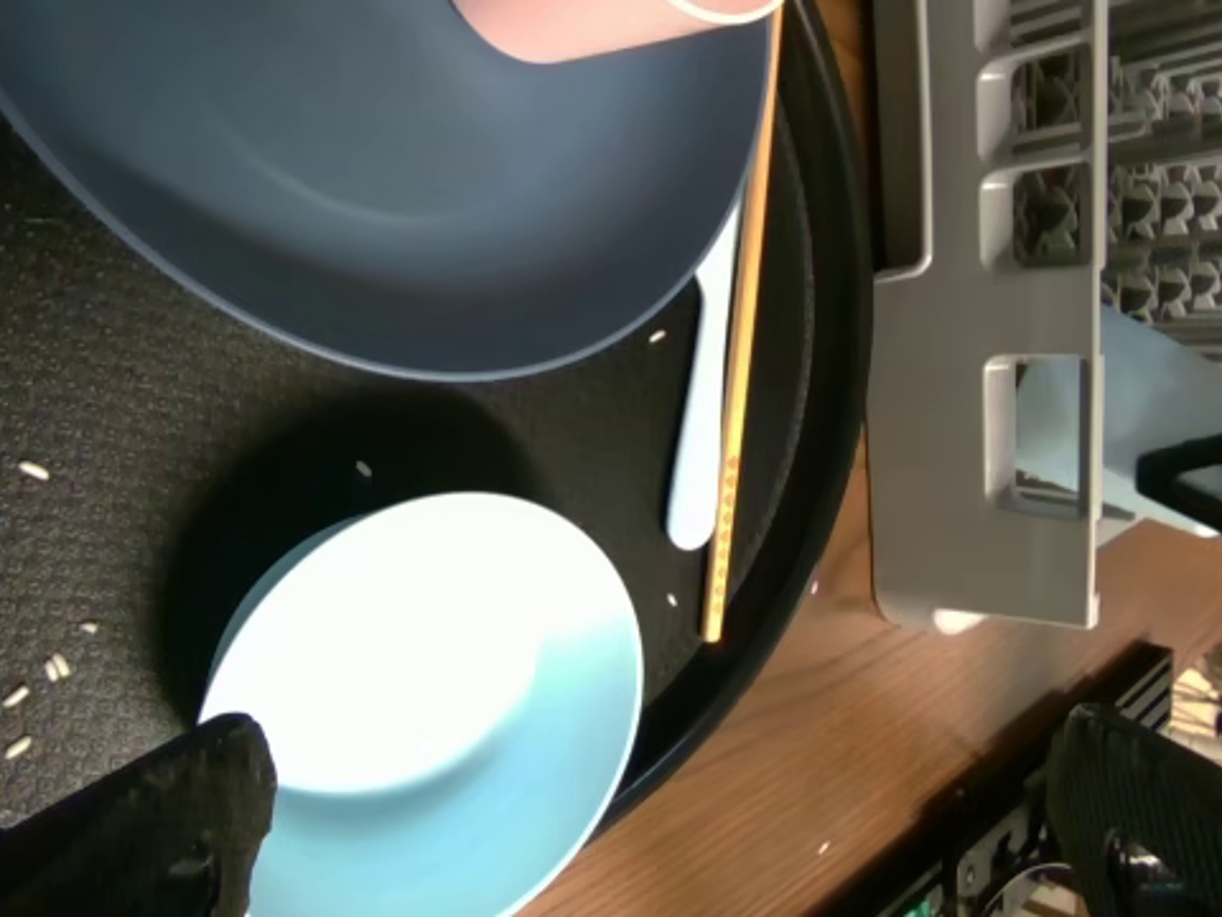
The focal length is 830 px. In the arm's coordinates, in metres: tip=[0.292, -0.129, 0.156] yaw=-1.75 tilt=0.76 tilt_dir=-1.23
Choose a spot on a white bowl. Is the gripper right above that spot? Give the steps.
White bowl: pixel (441, 701)
Spot straight below the gripper: (321, 560)
Error right in the picture: about 0.046 m
Error up in the picture: about -0.058 m
Picture right, in the arm's axes = (cos(yaw), sin(yaw)) = (cos(-1.75), sin(-1.75)) = (-0.178, -0.984)
Picture up, in the arm's axes = (-sin(yaw), cos(yaw)) = (0.984, -0.178)
Move = error right * picture right + error up * picture up = 0.046 * (-0.178, -0.984) + (-0.058) * (0.984, -0.178) = (-0.065, -0.035) m
Target = tip + move = (0.292, -0.129) + (-0.065, -0.035) = (0.227, -0.164) m
Distance to move = sqrt((-0.065)^2 + (-0.035)^2) = 0.074 m
Lined up (within 0.02 m)? 0.074 >= 0.02, so no
